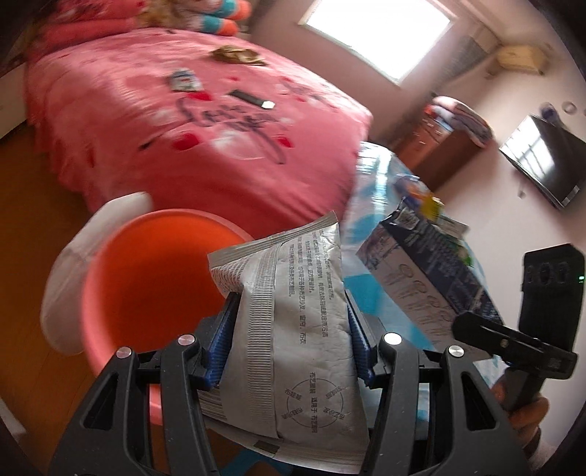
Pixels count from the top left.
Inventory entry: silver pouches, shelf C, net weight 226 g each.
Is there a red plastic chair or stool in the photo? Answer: Yes, there is.
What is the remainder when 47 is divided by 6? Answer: The remainder is 5, since 6 multiplied by 7 is 42.
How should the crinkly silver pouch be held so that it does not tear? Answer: Gently, without sharp pulling.
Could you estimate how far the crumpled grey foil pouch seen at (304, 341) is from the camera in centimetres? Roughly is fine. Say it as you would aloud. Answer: eight centimetres
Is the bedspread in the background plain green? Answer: No, the bedspread is pink and red with a pattern.
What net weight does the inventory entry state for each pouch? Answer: 226 g
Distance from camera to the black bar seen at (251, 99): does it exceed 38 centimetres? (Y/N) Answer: Y
